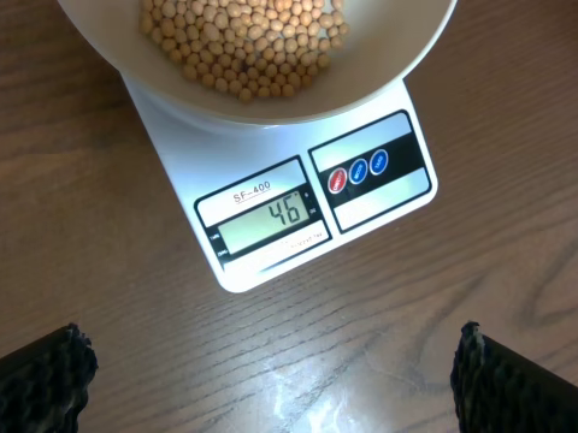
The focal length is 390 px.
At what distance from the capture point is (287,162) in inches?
9.05

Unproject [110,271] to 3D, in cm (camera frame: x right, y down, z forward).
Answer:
(-10.8, 3.3, 23.2)

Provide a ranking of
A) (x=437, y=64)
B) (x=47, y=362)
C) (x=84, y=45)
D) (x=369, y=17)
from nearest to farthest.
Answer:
(x=47, y=362) < (x=369, y=17) < (x=84, y=45) < (x=437, y=64)

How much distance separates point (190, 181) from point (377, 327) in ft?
0.510

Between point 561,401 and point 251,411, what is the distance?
0.217 m

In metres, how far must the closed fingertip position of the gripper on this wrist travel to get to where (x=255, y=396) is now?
0.176

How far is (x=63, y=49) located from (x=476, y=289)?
30.9cm

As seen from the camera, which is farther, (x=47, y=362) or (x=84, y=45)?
(x=84, y=45)

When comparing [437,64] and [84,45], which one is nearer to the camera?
[84,45]

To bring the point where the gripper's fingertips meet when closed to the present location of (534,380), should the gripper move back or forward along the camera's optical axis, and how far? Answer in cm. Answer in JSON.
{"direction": "back", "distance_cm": 2.2}

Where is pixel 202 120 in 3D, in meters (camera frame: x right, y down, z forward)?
(-0.048, -0.053, 0.216)

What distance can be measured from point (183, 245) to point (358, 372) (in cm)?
14.2

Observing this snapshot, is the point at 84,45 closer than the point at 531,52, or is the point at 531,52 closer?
the point at 84,45

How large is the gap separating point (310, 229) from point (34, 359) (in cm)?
17.5

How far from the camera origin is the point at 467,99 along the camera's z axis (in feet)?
0.898

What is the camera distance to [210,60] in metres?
0.197

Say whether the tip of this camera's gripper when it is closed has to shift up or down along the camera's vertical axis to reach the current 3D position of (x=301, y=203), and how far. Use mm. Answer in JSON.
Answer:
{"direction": "up", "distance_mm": 41}

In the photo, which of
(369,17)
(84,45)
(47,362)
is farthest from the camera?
(84,45)

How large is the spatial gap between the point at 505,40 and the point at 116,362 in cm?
33.8

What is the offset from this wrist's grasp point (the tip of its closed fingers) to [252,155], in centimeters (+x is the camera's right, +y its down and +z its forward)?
(-1.7, -6.9, 13.0)

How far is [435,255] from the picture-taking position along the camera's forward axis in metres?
0.271

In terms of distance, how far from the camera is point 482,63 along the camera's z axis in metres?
0.275

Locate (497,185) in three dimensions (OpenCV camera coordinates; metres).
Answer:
(0.147, -0.022, 0.279)

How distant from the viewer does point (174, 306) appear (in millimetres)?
240

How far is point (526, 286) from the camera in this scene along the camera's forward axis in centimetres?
28.4

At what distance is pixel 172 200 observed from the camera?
9.39 inches

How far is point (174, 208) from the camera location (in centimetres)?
23.9
